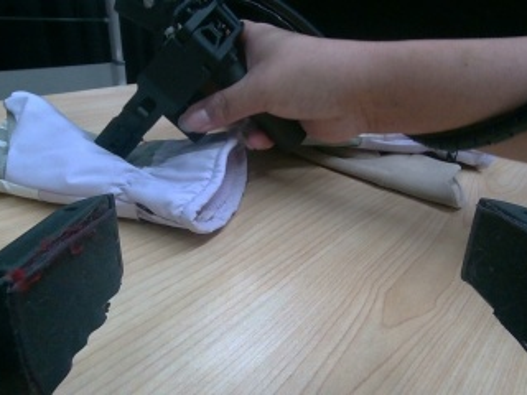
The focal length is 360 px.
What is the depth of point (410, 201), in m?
0.28
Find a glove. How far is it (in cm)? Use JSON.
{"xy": [414, 175], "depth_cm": 29.5}
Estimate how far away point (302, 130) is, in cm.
26.1
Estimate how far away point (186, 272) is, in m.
0.19
